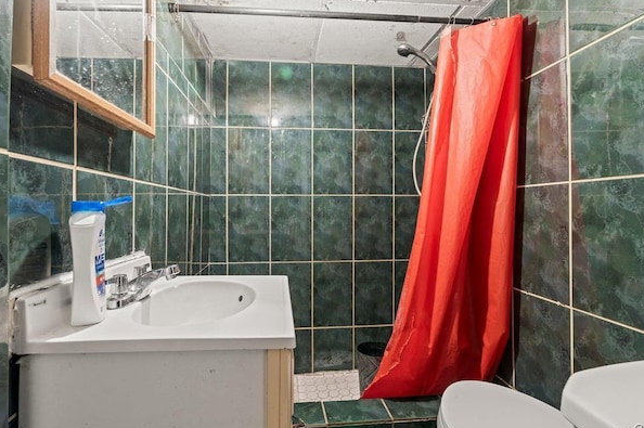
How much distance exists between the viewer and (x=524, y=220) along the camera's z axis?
4.25 feet

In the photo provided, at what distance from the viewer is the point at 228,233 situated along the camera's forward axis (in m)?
1.95

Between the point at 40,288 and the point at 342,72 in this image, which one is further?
the point at 342,72

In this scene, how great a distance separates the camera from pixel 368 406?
50.7 inches

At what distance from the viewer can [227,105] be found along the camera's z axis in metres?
1.95

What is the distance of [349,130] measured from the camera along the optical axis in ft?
6.60

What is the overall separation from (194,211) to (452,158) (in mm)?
1212

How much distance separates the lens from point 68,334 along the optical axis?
61cm

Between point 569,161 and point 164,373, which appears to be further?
point 569,161

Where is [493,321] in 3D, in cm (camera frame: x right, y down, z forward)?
(67, 42, 130)

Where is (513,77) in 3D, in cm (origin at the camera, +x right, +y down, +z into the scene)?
(72, -52, 125)

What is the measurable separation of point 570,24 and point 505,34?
0.73 ft

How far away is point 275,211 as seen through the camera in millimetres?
1979

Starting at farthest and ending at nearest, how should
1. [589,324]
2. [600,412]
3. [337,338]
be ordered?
[337,338] > [589,324] > [600,412]

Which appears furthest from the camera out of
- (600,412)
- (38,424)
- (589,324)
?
(589,324)

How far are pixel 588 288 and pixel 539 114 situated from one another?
2.06 ft

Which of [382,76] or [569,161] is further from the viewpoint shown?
[382,76]

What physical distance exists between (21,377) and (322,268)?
4.99 ft

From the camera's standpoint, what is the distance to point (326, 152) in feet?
6.56

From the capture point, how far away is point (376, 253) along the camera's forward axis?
2036 mm

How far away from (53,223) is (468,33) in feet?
4.88

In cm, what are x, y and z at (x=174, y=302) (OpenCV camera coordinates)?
(-45, 27, 101)

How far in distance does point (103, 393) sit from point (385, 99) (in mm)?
1944
